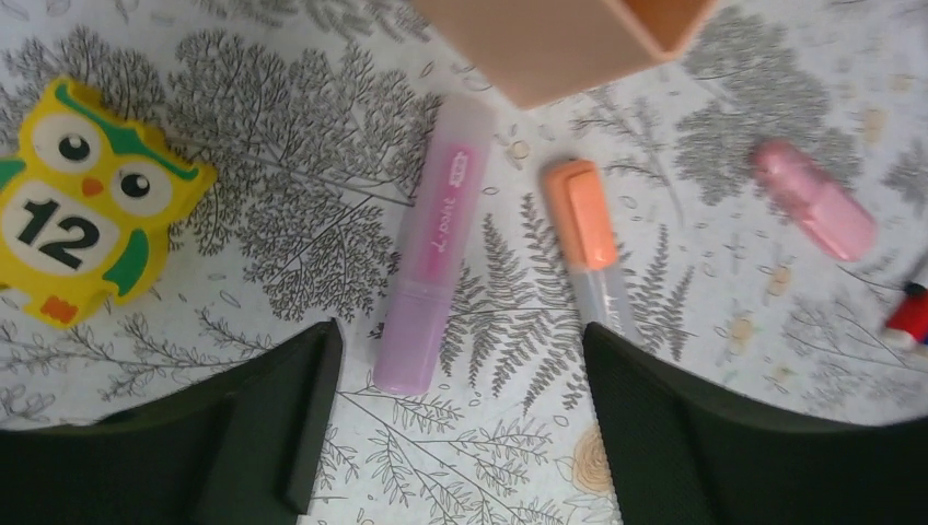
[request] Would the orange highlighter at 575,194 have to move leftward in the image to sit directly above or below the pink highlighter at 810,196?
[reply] no
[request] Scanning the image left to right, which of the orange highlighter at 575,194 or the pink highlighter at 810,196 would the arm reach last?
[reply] the pink highlighter
